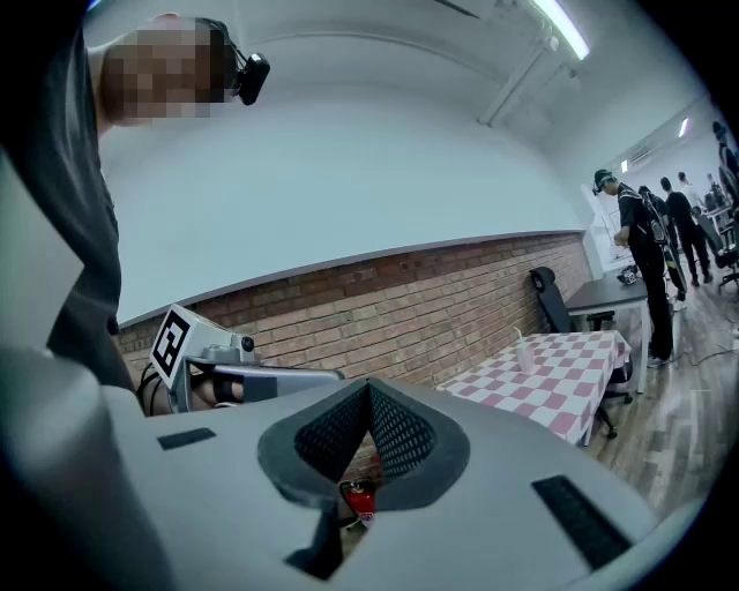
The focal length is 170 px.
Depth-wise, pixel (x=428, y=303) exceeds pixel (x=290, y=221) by 21.8 cm.
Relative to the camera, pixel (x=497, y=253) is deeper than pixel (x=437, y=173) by 17.9 cm.
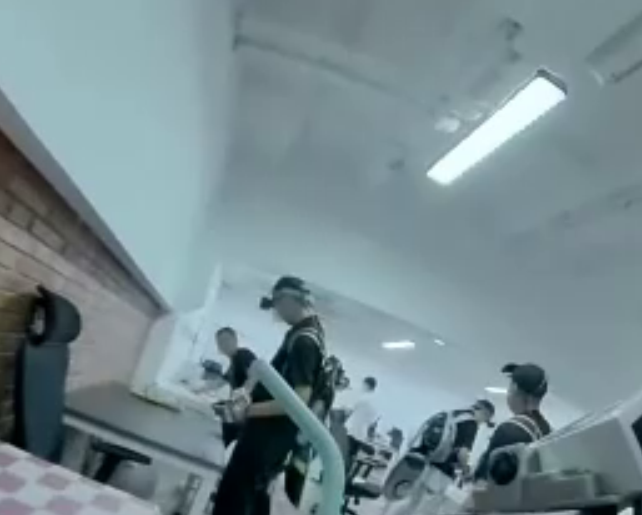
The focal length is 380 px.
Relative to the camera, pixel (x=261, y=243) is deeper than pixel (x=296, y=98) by 67.1 cm.
